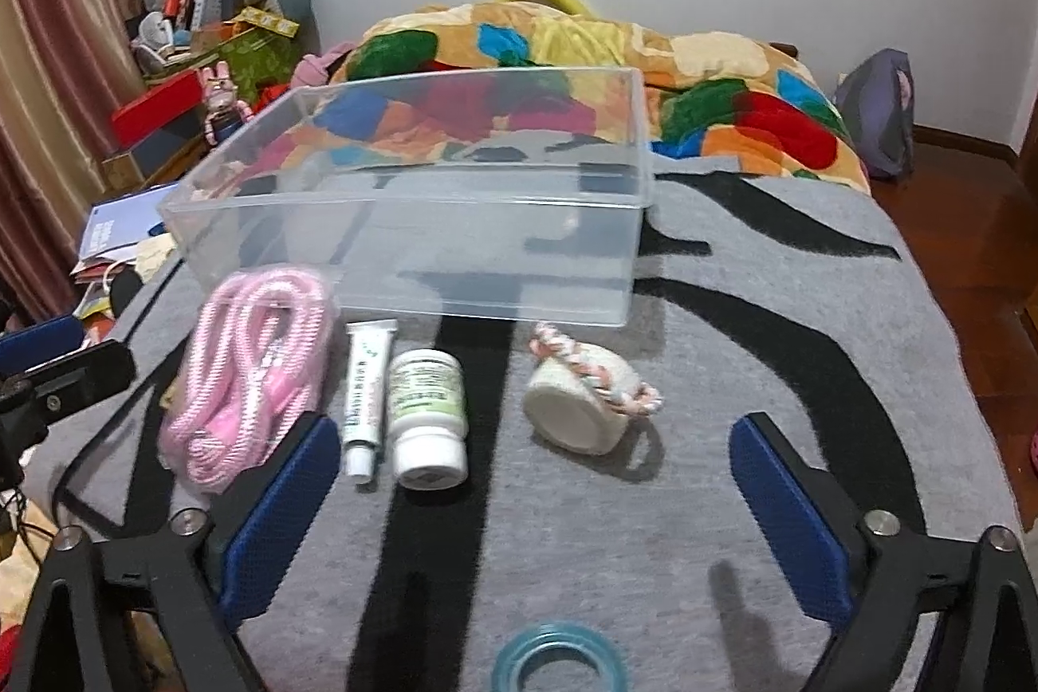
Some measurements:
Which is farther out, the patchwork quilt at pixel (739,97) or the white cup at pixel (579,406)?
patchwork quilt
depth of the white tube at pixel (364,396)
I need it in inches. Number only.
7.6
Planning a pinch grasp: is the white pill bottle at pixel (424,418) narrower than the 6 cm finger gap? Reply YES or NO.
YES.
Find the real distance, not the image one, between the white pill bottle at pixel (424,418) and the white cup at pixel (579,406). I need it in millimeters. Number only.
54
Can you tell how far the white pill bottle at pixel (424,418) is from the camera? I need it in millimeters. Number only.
167
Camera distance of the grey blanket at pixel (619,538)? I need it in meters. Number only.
0.152
